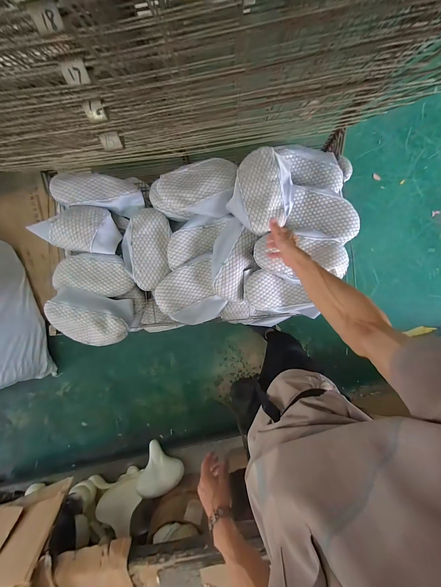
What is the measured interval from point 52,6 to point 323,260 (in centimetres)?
77.1

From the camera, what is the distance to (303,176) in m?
0.873

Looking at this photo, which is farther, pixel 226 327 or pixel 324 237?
pixel 226 327

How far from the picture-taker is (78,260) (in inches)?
34.86

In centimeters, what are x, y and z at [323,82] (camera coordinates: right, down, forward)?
(27.3, -56.0, 61.5)

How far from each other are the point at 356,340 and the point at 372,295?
3.855 ft

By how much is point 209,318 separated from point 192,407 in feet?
2.661

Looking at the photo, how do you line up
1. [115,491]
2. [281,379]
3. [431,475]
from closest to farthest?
1. [431,475]
2. [281,379]
3. [115,491]

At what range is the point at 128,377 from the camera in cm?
152.7

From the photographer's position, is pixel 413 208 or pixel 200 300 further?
pixel 413 208

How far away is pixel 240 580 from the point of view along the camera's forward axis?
397 millimetres

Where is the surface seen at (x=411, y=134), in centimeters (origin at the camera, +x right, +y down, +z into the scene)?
(106.7, -89.0, 130.0)

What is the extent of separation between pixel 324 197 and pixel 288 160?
19.7 centimetres

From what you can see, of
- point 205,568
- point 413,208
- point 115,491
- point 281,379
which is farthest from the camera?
point 413,208

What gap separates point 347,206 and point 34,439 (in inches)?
89.72

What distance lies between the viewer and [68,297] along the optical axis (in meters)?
0.879

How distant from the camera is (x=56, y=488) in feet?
3.374

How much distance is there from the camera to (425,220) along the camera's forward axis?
1308mm

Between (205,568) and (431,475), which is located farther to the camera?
(205,568)

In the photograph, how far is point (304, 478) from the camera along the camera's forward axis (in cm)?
29.3

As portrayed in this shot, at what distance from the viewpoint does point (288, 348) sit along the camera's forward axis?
750 mm

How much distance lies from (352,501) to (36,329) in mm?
1756

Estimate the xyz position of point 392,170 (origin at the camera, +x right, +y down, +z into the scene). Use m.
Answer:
(0.990, -0.709, 1.342)
